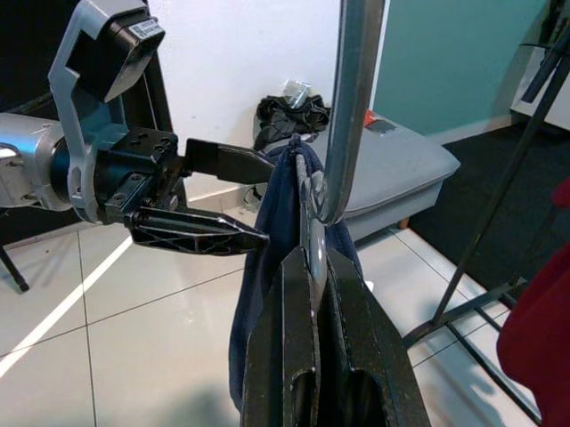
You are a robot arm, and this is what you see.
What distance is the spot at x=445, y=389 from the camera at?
91.4 cm
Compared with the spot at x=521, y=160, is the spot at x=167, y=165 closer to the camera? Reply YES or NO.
YES
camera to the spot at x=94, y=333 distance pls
98.3 cm
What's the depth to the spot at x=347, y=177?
6.8 cm
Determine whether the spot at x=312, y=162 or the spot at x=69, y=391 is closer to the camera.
the spot at x=312, y=162
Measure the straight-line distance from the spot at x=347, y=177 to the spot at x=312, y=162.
7.1 cm
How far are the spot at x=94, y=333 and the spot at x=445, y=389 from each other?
93.7 cm
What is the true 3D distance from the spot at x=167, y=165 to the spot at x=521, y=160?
61.4 cm
